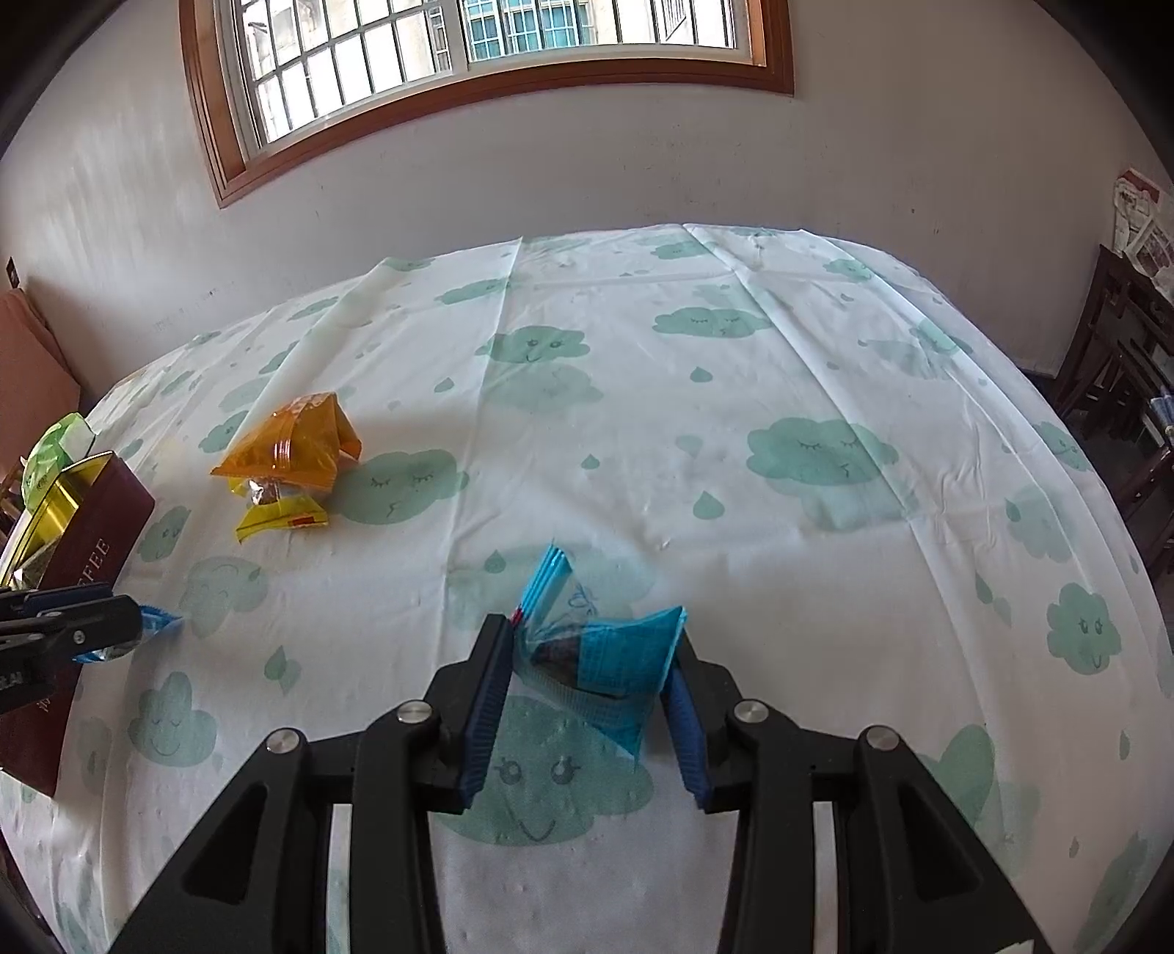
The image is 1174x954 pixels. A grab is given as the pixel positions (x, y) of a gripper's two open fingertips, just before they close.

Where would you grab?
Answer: [[224, 515], [370, 451]]

